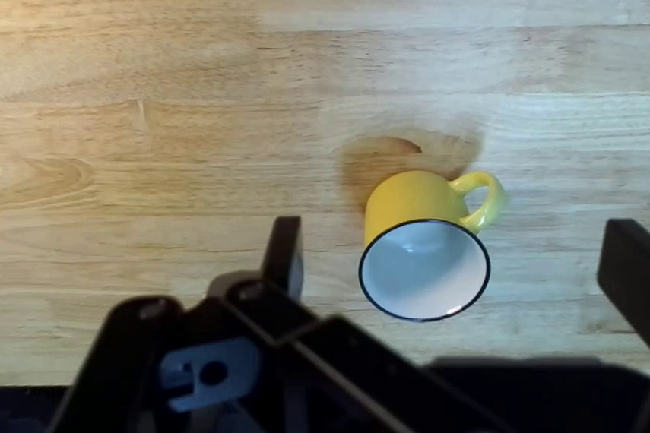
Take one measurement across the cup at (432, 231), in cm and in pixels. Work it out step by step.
Real size ≈ 11.4 cm
Edges: (422, 320), (439, 175)
Apparent size = sqrt((439 - 422)^2 + (320 - 175)^2) = 146 px
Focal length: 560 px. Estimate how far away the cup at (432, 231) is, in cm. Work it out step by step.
Distance = focal length * real size / apparent size = 560 * 11.4 / 146 = 43.7 cm
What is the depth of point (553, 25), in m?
0.407
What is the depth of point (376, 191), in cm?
45.9
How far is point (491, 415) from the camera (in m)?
0.073
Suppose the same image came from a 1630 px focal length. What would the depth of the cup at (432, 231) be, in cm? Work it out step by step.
Distance = focal length * real size / apparent size = 1630 * 11.4 / 146 = 127.3 cm
